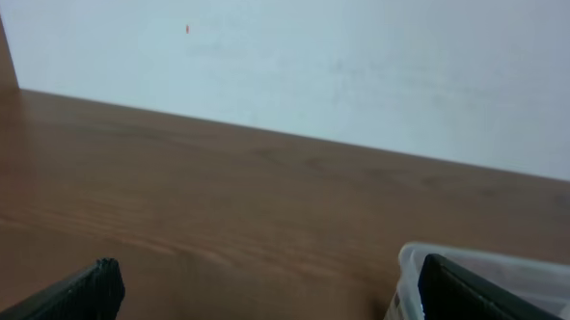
Estimate the gripper-frame move that brings the fingertips to the container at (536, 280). (Unit: mm) Return JSON. Positive means right and up and forward.
=> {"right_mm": 221, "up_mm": -124, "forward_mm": 113}
